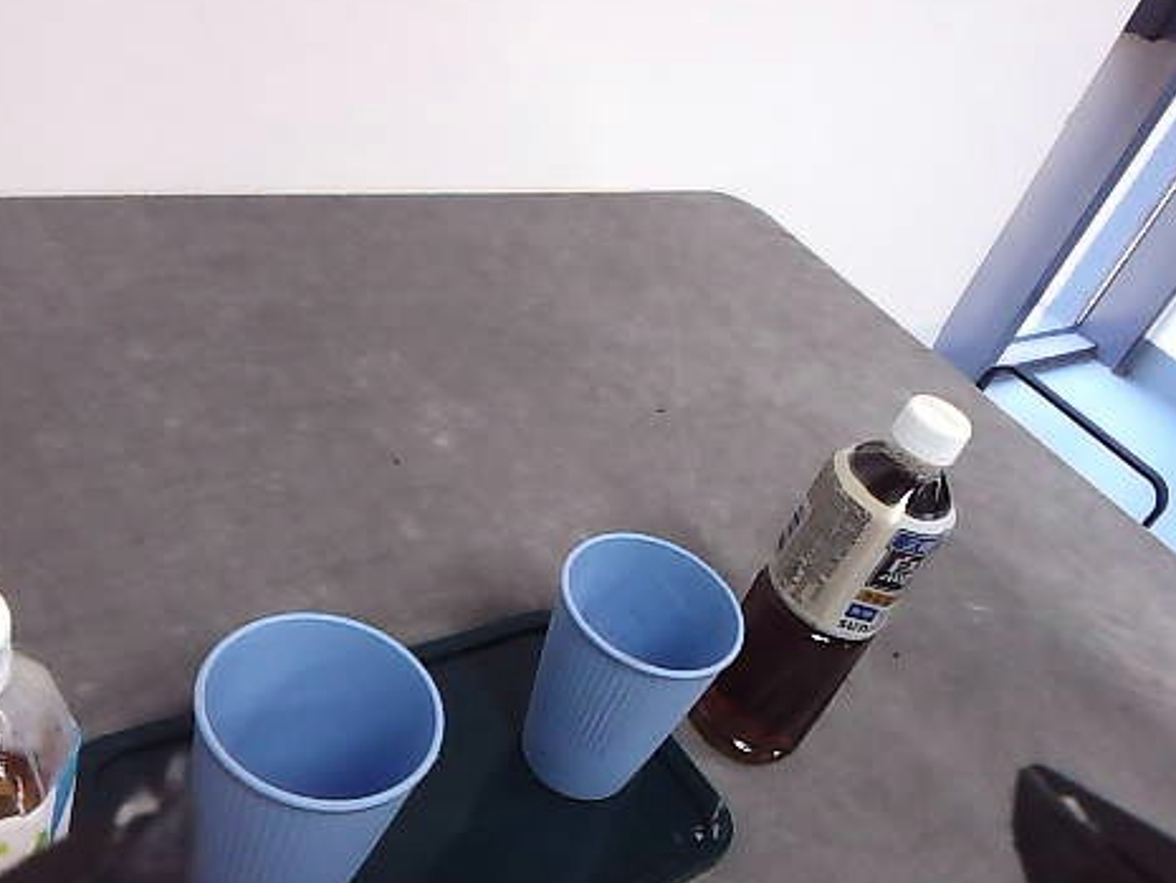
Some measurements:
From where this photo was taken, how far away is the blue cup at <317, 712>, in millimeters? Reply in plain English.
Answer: About 435 millimeters from the camera.
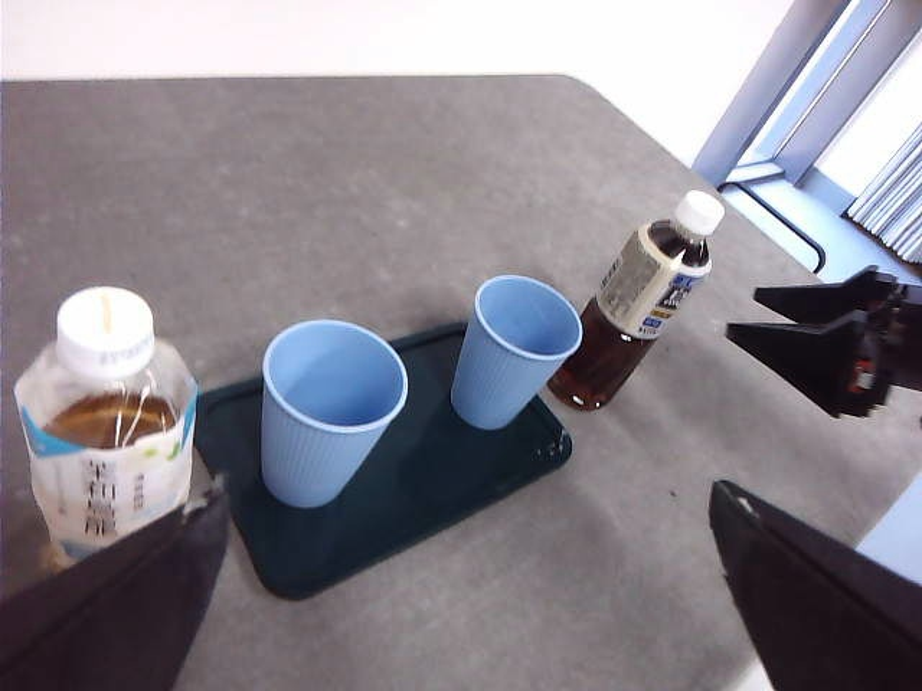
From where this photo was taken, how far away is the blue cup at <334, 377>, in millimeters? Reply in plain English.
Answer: About 426 millimeters from the camera.
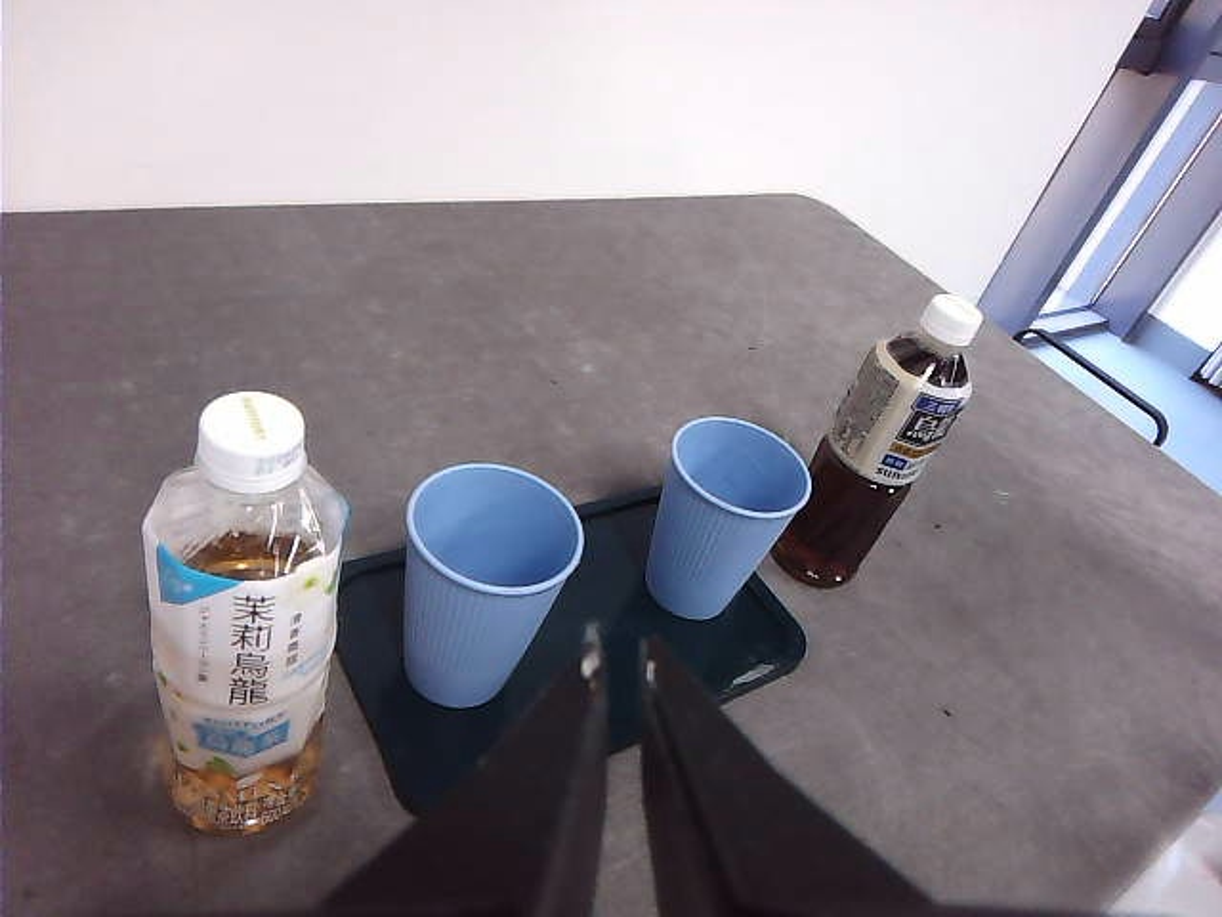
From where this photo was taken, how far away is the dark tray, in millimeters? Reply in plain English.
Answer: About 543 millimeters from the camera.
